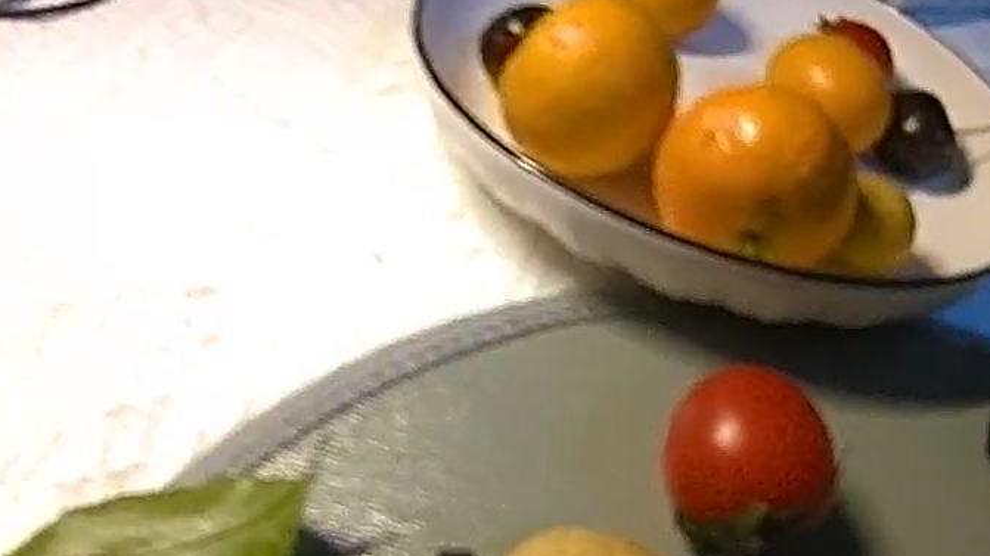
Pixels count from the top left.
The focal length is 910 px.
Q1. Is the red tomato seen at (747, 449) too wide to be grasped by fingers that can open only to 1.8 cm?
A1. Yep

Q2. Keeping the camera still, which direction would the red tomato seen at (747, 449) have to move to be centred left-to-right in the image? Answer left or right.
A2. left

